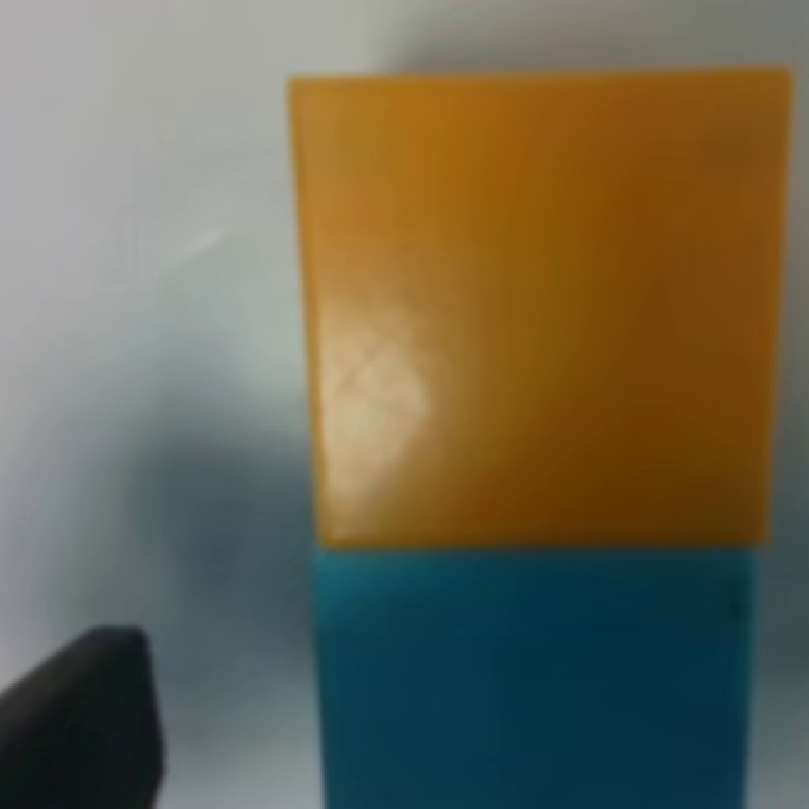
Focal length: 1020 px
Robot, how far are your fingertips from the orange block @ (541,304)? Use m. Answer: about 0.047 meters
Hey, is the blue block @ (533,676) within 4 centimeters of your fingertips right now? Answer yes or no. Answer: yes
